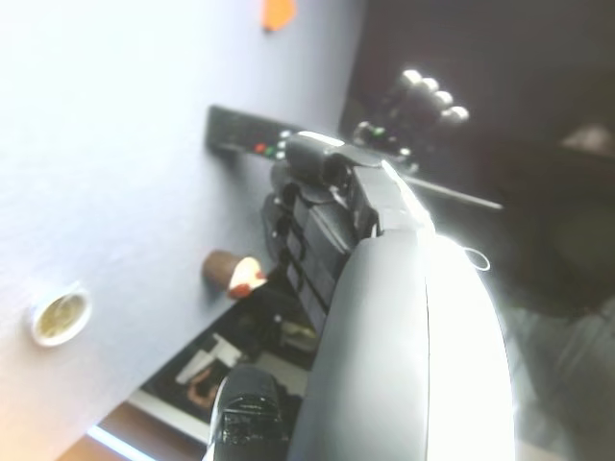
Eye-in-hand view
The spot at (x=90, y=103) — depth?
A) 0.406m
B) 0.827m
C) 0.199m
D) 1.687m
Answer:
C
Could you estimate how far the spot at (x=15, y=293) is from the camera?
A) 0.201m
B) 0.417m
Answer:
A
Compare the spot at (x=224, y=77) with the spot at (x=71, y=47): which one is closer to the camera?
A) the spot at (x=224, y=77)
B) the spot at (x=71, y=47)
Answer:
B
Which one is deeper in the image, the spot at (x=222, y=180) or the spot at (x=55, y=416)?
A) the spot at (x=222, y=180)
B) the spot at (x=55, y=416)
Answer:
A
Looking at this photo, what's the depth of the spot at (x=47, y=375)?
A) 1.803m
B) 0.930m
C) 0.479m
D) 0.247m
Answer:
D
